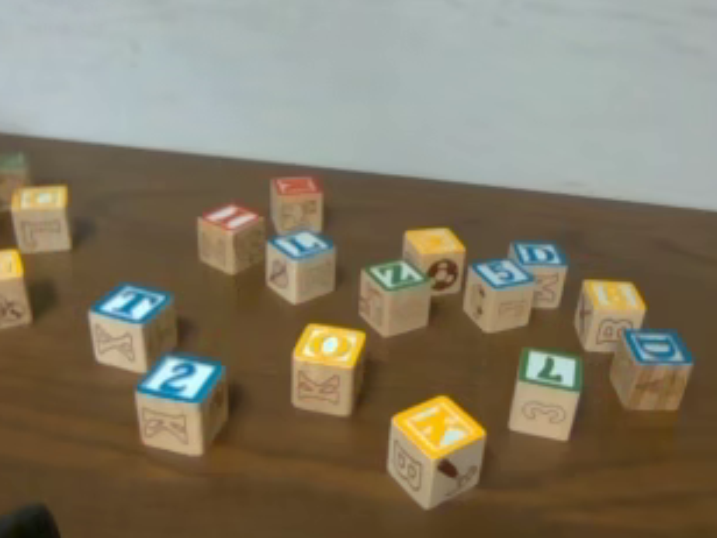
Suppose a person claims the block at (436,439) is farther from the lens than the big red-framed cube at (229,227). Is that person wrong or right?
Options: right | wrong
wrong
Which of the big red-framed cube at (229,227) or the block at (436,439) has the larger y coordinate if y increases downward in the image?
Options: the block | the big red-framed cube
the block
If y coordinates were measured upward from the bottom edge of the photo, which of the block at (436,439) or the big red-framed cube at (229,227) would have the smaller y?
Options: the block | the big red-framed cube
the block
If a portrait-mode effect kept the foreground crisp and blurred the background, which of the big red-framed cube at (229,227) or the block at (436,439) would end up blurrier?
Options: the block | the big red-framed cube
the big red-framed cube
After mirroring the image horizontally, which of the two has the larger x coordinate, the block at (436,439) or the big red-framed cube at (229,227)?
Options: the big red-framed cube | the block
the big red-framed cube
